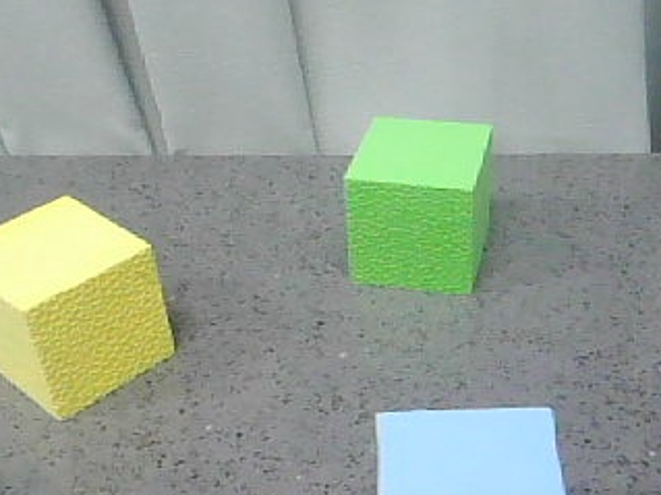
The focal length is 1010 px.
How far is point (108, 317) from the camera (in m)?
0.422
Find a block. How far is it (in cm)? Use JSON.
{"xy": [59, 284], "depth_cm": 40.2}
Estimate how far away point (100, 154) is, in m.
0.602
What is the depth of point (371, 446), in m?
0.413
